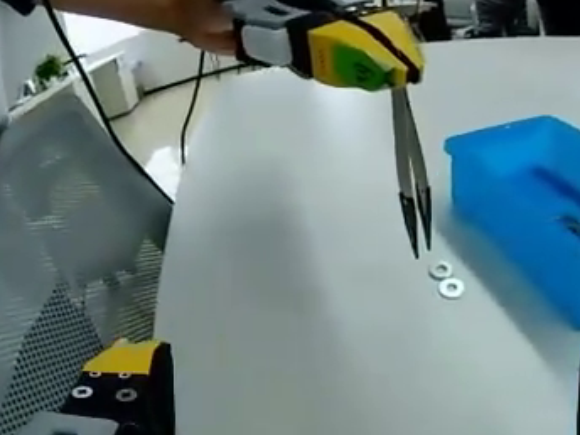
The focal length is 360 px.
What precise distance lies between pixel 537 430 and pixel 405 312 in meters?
0.101

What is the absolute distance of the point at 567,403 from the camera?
116mm

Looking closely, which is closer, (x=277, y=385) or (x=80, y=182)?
(x=277, y=385)

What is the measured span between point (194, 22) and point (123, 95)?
4136mm

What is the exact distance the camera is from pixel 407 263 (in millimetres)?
223

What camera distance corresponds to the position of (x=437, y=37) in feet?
7.142

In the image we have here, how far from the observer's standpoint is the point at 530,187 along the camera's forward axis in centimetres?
24.8

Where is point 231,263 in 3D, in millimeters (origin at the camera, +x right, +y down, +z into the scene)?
(-44, 34, 264)

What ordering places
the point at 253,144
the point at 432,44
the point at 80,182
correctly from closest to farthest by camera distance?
the point at 80,182, the point at 253,144, the point at 432,44

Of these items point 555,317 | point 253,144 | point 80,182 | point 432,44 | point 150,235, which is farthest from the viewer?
point 432,44

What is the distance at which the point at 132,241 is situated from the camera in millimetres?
313

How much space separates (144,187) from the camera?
1.116 feet

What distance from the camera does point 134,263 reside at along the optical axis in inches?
11.99

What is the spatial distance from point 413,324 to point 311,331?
59 millimetres

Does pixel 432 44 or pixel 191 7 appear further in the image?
pixel 432 44

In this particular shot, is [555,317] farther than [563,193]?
No

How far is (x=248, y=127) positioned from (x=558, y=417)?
468 mm

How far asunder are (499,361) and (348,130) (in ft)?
1.049

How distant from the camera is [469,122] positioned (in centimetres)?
37.3

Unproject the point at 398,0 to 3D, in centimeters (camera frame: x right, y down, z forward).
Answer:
(63.4, -140.3, 191.5)

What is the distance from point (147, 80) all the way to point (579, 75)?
15.299 feet

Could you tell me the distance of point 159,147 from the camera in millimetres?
2582

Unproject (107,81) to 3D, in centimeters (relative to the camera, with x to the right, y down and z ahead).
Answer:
(-222.0, -146.2, 354.8)
